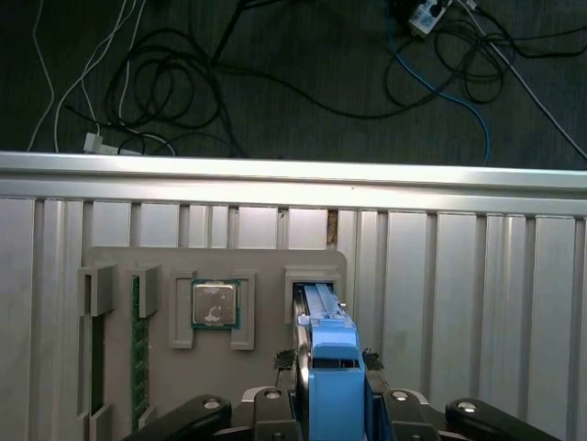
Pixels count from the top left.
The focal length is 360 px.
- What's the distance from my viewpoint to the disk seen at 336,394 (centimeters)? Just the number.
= 13.1
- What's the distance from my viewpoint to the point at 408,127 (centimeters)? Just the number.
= 110.8
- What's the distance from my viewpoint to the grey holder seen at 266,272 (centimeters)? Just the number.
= 28.2
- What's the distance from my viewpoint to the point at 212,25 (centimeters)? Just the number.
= 111.0
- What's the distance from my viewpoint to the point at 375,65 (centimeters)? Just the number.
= 110.7
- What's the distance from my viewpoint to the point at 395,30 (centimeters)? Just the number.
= 110.4
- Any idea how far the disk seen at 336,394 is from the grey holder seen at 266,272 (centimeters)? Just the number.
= 15.7
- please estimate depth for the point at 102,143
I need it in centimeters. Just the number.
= 112.7
